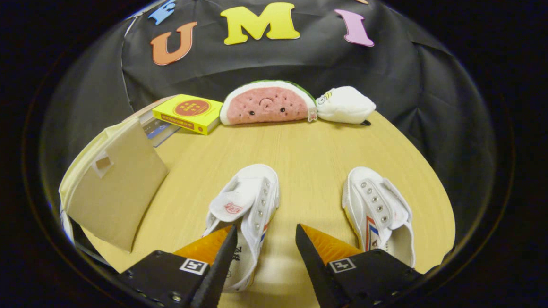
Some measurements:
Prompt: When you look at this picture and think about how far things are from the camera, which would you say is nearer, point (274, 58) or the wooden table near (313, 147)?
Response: the wooden table near (313, 147)

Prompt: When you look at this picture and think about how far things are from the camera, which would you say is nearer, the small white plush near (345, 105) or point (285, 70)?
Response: the small white plush near (345, 105)

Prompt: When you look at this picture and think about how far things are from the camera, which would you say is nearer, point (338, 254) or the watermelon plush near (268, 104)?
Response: point (338, 254)

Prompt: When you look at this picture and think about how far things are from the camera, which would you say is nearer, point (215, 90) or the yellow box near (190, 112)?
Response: the yellow box near (190, 112)

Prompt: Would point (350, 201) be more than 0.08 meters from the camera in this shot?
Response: Yes.

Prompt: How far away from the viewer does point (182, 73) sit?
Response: That's 22.1 inches.

